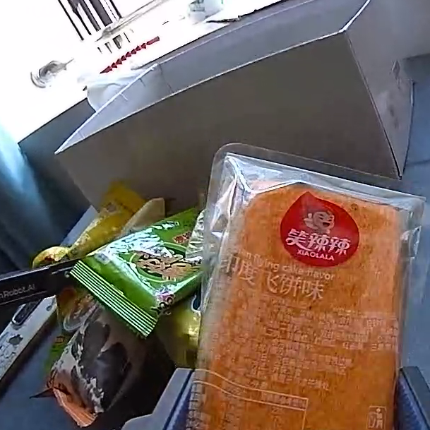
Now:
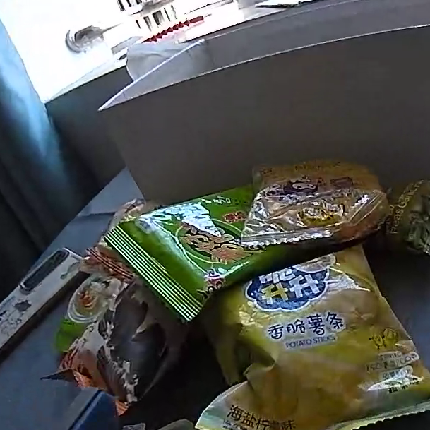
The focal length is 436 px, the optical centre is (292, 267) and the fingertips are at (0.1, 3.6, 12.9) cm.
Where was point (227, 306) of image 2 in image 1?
[177, 319]
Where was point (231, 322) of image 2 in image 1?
[181, 333]
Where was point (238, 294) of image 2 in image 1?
[186, 308]
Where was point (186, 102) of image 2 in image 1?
[137, 134]
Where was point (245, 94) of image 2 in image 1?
[193, 115]
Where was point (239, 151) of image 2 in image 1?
[193, 169]
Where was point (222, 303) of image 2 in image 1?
[173, 318]
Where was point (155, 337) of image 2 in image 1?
[117, 355]
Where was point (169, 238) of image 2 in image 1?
[124, 265]
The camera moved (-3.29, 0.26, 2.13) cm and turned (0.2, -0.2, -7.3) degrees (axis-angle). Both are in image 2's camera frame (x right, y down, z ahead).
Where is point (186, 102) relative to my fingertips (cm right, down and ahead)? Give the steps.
Same point in image 1: (137, 134)
Lens distortion: too large to triangulate
Depth by eye ≈ 30.5 cm
Right of the camera ≈ -8.0 cm
Down from the camera ≈ -12.5 cm
Offset = (right, down, depth) − fingertips = (-8.0, -12.5, 30.5) − (0.1, 3.6, 12.9) = (-8.1, -16.1, 17.6) cm
Between the fingers? no
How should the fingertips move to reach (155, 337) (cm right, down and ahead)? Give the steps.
Same point in image 1: (117, 355)
Lens distortion: too large to triangulate
Depth by eye ≈ 20.5 cm
Right of the camera ≈ -6.7 cm
Down from the camera ≈ 3.5 cm
Offset = (right, down, depth) − fingertips = (-6.7, 3.5, 20.5) − (0.1, 3.6, 12.9) = (-6.8, -0.1, 7.6) cm
Between the fingers? no
